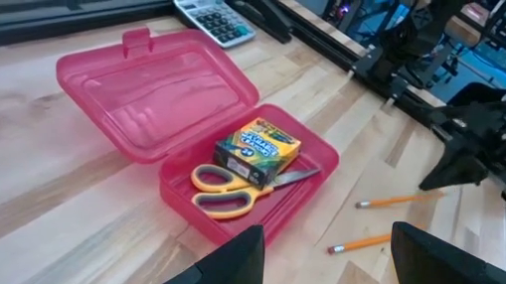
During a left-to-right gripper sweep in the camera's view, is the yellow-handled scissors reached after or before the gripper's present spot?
before
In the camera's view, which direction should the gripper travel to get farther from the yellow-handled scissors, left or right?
right
